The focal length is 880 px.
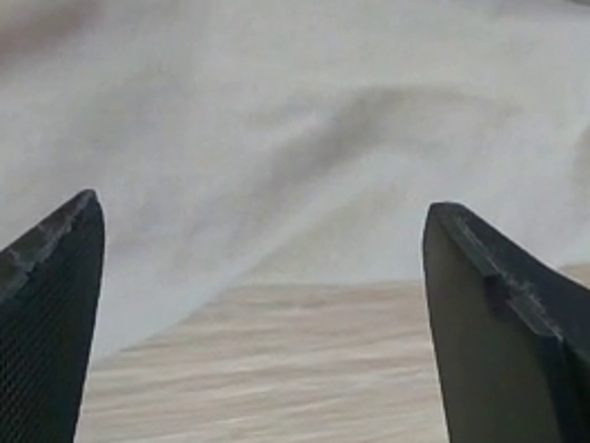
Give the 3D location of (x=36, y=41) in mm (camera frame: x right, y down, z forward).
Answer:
(-74, -52, 246)

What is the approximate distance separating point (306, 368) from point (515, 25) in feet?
0.483

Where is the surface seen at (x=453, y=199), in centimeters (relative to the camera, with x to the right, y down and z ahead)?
(5.9, -0.9, 33.0)

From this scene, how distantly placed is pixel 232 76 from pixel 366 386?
5.47 inches

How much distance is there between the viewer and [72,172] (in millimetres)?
267

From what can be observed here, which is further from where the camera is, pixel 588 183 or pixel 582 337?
pixel 588 183

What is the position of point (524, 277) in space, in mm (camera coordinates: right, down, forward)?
(28, 7, 108)

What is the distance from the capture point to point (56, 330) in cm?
11.9

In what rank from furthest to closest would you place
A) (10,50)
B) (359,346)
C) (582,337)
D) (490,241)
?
(359,346)
(10,50)
(490,241)
(582,337)

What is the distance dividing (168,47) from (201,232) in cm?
6.4

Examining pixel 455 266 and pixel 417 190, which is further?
pixel 417 190

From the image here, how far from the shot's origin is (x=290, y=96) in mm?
286

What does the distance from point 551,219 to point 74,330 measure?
0.263 meters

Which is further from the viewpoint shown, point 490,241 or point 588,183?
point 588,183

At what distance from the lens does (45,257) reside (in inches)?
4.54

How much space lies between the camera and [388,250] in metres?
0.327

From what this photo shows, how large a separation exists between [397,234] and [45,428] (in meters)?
0.223

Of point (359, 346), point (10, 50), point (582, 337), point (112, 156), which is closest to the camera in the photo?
point (582, 337)

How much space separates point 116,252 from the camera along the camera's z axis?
0.282m

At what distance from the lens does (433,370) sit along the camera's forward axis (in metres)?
0.360

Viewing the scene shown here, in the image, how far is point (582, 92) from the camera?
33.6 centimetres

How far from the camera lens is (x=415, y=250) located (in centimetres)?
33.2

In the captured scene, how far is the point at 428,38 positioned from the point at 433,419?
0.160 meters
